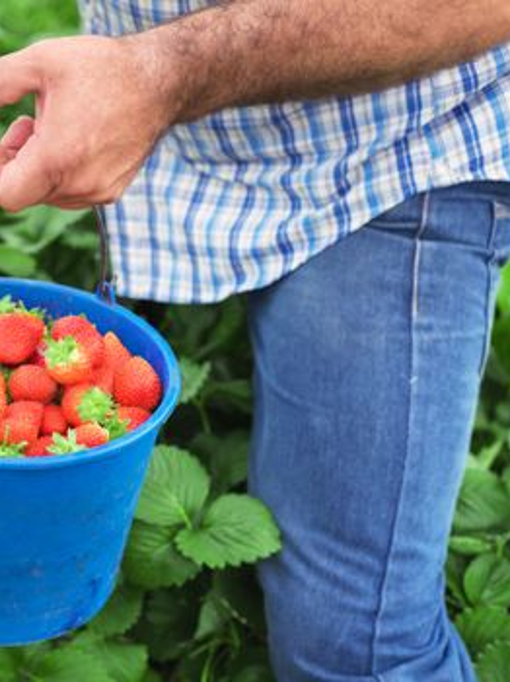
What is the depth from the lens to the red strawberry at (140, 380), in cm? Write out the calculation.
Edges: (138, 356), (138, 408)
True span parallel to the image plane ≈ 3.7 cm
Apparent span = 408 - 356 = 52 px
Focal length ≈ 2490 px
Depth = focal length · true span / apparent span = 2490 · 3.7 / 52 = 177.2 cm
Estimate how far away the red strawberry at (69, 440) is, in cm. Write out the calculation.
Edges: (48, 452), (83, 443)
True span parallel to the image plane ≈ 2.5 cm
Apparent span = √((83 - 48)² + (452 - 443)²) = 36 px
Depth = focal length · true span / apparent span = 2490 · 2.5 / 36 = 172.9 cm
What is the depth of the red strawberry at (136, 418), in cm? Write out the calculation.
Edges: (118, 414), (151, 414)
True span parallel to the image plane ≈ 2.4 cm
Apparent span = 151 - 118 = 33 px
Depth = focal length · true span / apparent span = 2490 · 2.4 / 33 = 181.1 cm
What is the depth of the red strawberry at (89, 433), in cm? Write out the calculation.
Edges: (75, 435), (109, 435)
True span parallel to the image plane ≈ 2.3 cm
Apparent span = 109 - 75 = 34 px
Depth = focal length · true span / apparent span = 2490 · 2.3 / 34 = 168.4 cm
